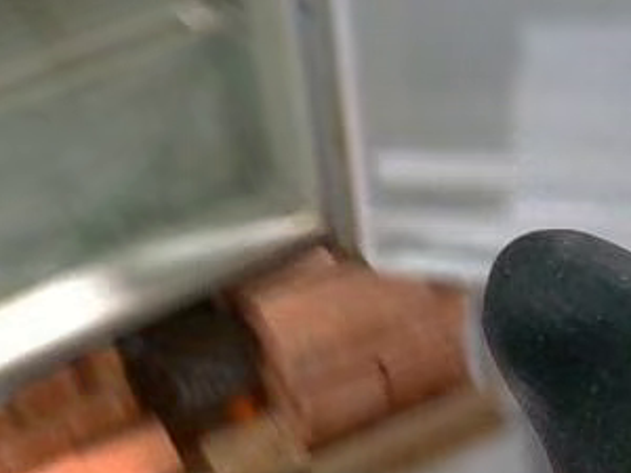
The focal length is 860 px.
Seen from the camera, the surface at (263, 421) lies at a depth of 1039 mm.
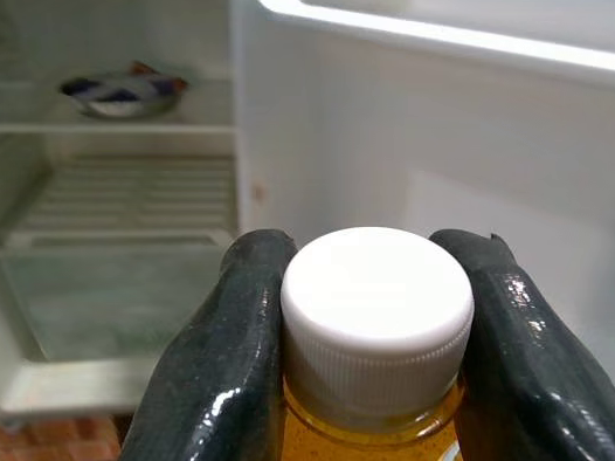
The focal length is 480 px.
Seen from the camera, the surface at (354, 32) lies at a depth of 284 mm.
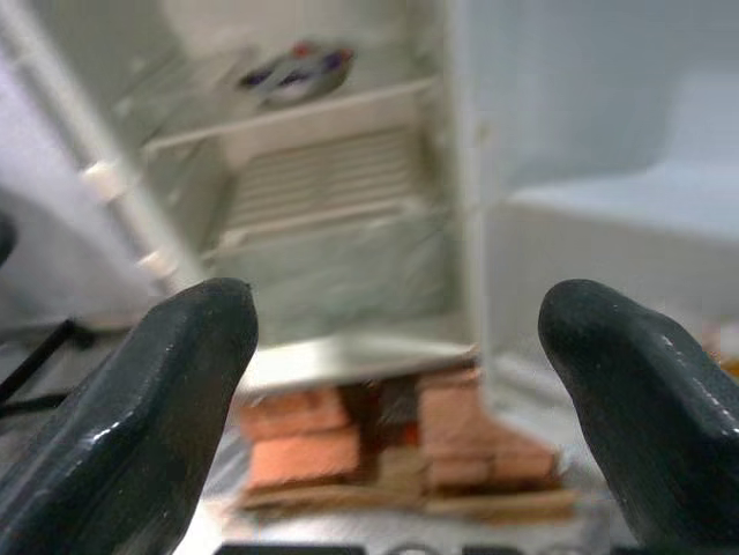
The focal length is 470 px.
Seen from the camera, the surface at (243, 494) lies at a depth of 868 mm.
